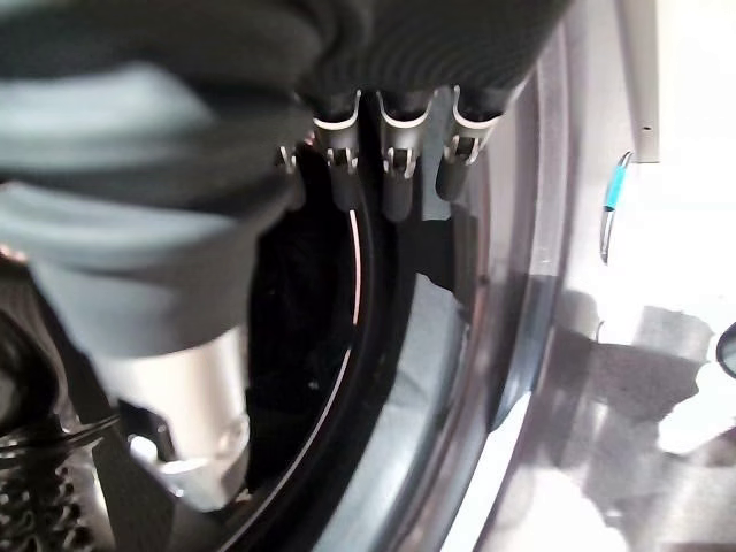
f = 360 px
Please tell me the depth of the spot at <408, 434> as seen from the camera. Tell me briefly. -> 19.6 cm or so.
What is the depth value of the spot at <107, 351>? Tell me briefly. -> It's roughly 6.5 cm from the lens.
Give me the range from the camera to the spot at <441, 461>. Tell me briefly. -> It's about 19.9 cm away.
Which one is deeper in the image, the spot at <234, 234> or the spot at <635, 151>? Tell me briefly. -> The farther one is the spot at <635, 151>.
